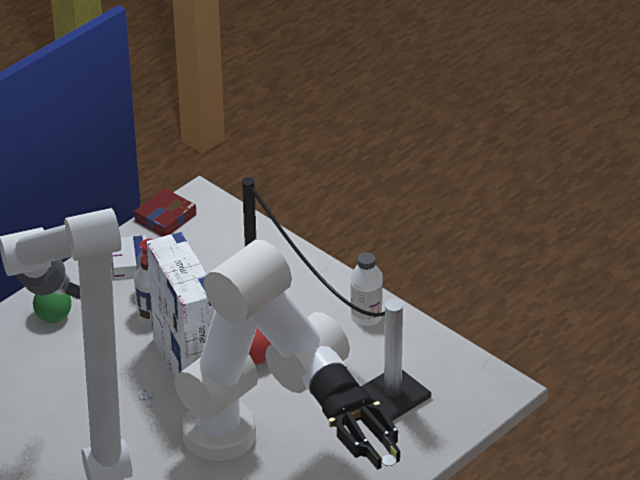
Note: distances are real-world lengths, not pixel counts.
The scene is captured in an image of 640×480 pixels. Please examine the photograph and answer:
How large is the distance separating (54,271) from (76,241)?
38.8 centimetres

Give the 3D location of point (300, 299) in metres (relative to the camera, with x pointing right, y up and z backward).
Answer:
(-0.034, -0.104, -4.103)

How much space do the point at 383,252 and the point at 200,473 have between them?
1.417 meters

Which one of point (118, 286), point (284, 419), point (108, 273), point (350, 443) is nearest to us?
point (108, 273)

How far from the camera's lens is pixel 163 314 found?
3.909m

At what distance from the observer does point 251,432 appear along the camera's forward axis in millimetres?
3810

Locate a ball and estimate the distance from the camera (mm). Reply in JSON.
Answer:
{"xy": [52, 307], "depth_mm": 4019}

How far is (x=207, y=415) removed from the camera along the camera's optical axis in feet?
12.280

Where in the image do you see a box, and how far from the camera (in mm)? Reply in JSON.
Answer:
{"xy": [177, 301], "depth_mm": 3793}

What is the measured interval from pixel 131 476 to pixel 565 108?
2.146m

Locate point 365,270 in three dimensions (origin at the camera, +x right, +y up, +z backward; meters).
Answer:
(0.077, -0.052, -3.985)

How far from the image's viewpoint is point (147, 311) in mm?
4035

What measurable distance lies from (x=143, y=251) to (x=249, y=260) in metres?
0.549

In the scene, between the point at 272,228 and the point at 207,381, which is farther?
the point at 272,228

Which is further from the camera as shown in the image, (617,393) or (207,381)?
(617,393)

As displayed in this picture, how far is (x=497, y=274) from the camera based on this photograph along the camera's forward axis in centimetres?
506.0

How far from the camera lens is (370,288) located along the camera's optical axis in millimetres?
3994

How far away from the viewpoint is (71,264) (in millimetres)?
4180

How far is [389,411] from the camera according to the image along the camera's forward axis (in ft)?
12.691
